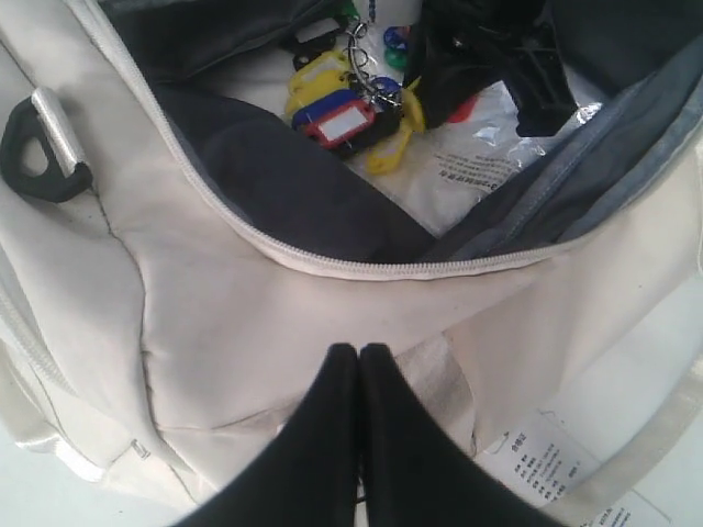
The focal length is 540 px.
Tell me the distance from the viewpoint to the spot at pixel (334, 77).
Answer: 0.350 metres
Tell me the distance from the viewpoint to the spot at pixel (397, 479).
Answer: 0.069 metres
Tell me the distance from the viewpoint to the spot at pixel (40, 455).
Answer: 0.329 metres
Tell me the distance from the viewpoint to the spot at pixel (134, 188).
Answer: 0.185 metres
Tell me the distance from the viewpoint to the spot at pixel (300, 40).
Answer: 0.374 metres
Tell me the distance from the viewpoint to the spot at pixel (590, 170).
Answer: 0.256 metres
